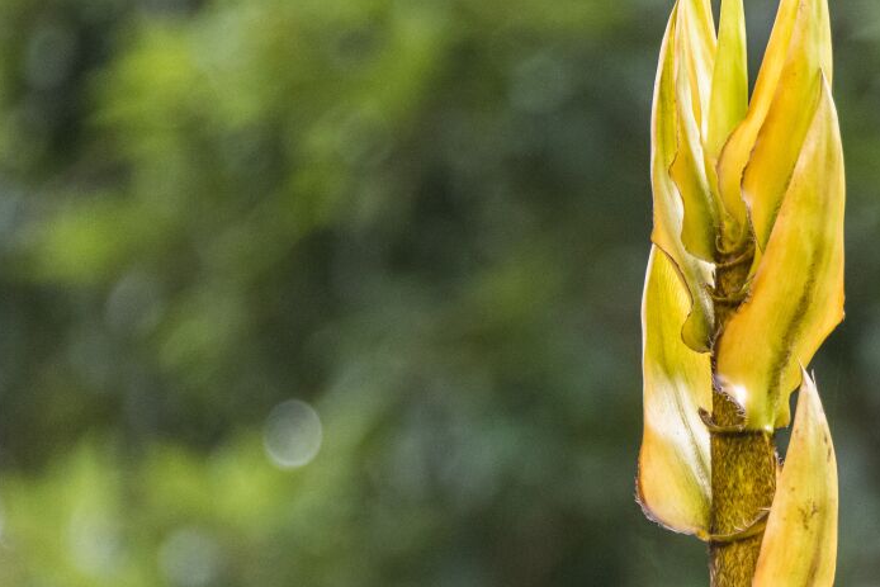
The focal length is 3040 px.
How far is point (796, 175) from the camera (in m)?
1.149
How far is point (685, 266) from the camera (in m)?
1.174
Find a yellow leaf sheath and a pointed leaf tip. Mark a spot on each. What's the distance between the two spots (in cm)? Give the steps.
Yellow leaf sheath: pixel (776, 74), depth ≈ 116.5 cm
Pointed leaf tip: pixel (791, 283), depth ≈ 115.0 cm
Offset in the image plane ≈ 8.0 cm
Depth offset = 116.5 − 115.0 = 1.5 cm
Straight-line distance = √(offset in the image plane² + depth offset²) = √(8.0² + 1.5²) = 8.1 cm
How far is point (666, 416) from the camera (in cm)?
118.1
